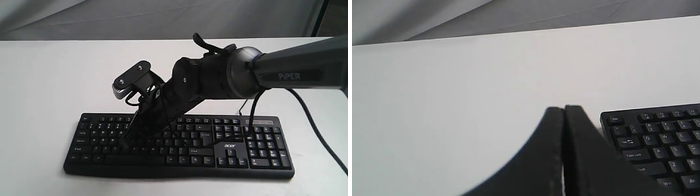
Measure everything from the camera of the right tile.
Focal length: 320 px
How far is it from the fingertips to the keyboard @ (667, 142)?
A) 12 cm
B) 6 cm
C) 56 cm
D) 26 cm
D
